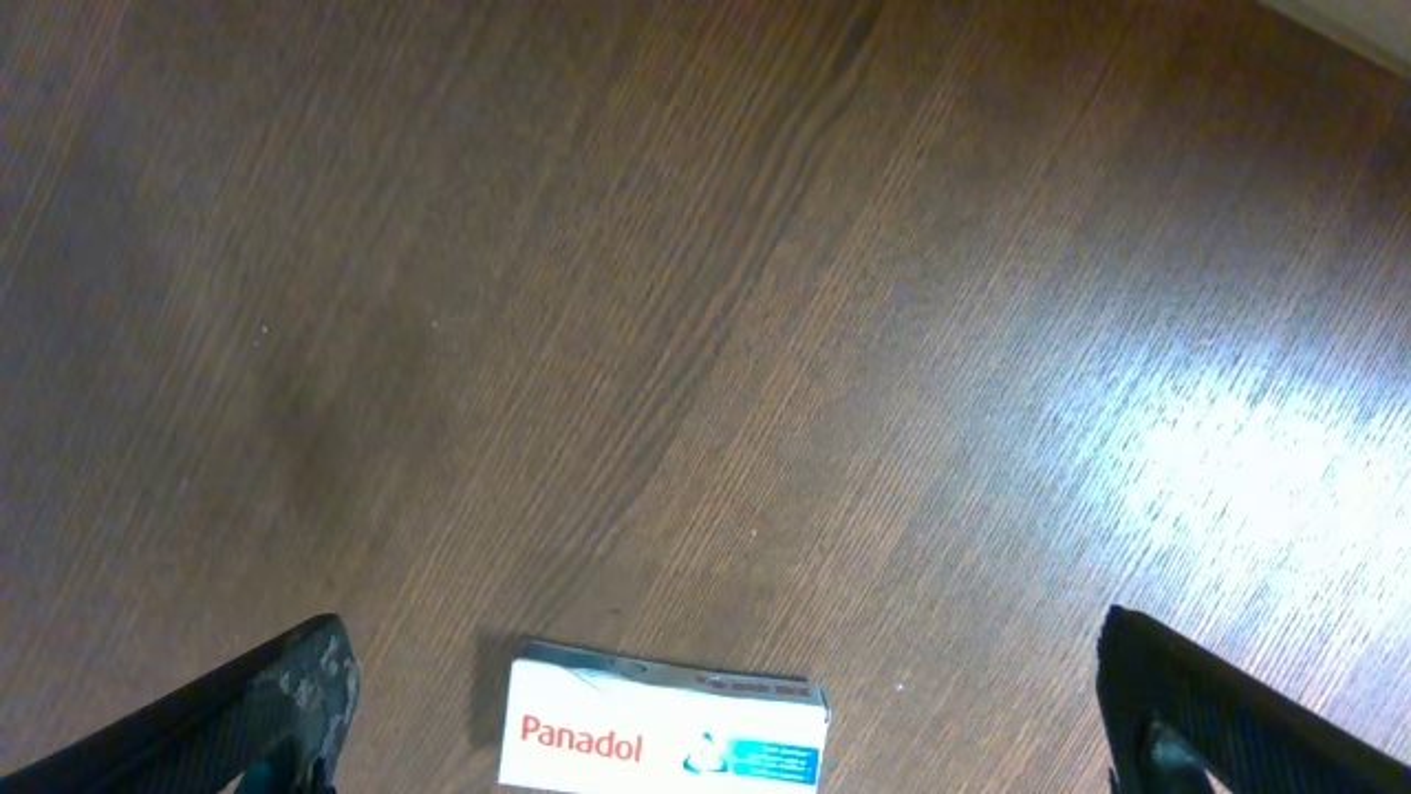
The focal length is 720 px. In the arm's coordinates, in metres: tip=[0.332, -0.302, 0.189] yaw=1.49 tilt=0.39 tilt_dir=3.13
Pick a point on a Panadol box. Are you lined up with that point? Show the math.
Panadol box: at (625, 724)
Going straight down, the gripper lands at: (716, 462)
Error right in the picture ~ -0.033 m
Error up in the picture ~ -0.095 m
Picture right, in the arm's axes = (cos(yaw), sin(yaw)) = (cos(1.49), sin(1.49)) = (0.081, 0.997)
Picture up, in the arm's axes = (-sin(yaw), cos(yaw)) = (-0.997, 0.081)
Move = error right * picture right + error up * picture up = -0.033 * (0.081, 0.997) + (-0.095) * (-0.997, 0.081) = (0.092, -0.041) m
Goal = tip + move = (0.332, -0.302) + (0.092, -0.041) = (0.424, -0.343) m
Length of the move = sqrt(0.092**2 + (-0.041)**2) = 0.101 m
Lined up (within 0.02 m)? 0.101 >= 0.02, so no
